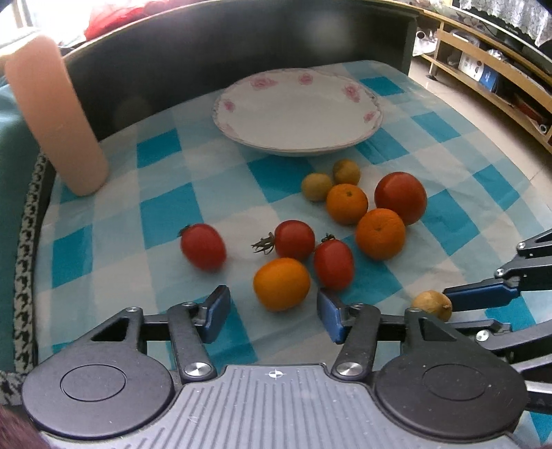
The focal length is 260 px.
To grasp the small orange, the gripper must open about 35 millimeters.
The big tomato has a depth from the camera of 173 millimeters.
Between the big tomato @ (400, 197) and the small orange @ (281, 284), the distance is 108 millimeters.
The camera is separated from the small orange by 150 millimeters.
